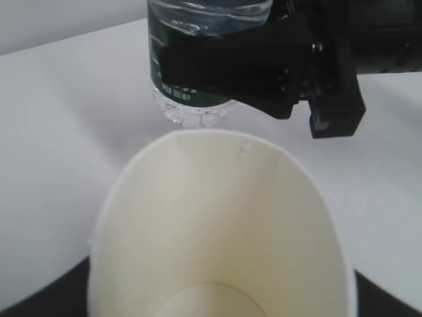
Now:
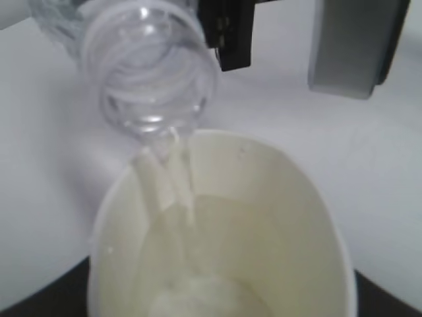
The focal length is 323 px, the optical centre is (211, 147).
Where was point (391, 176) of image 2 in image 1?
[401, 251]
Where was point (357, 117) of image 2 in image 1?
[373, 186]
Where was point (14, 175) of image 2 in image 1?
[39, 184]
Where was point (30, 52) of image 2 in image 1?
[73, 69]
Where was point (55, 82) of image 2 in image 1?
[92, 102]
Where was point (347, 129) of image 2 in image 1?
[362, 196]
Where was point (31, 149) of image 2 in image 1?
[59, 162]
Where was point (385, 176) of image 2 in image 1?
[395, 250]
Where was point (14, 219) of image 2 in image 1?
[32, 229]
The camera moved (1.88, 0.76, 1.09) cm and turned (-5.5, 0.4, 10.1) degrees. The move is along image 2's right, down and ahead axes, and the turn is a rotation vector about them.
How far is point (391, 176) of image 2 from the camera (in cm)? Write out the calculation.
Match in image 1: (401, 251)
Lens distortion: small
Without the rotation = (401, 251) rotated by (5.5, -0.4, -10.1) degrees = (406, 184)
Parallax in x = 406 - 391 = 15 px
Pixels from centre = 406 - 211 = 195 px
Depth = (focal length * move right - pixels from centre * move ahead) / parallax = (323 * 1.88 - 195 * 1.09) / 15 = (607.24 - 212.55) / 15 = 394.69 / 15 = 26.3 cm
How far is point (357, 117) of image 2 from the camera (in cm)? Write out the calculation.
Match in image 1: (373, 186)
Lens distortion: small
Without the rotation = (373, 186) rotated by (5.5, -0.4, -10.1) degrees = (371, 126)
Parallax in x = 371 - 357 = 14 px
Pixels from centre = 371 - 211 = 160 px
Depth = (focal length * move right - pixels from centre * move ahead) / parallax = (323 * 1.88 - 160 * 1.09) / 14 = (607.24 - 174.4) / 14 = 432.84 / 14 = 30.9 cm
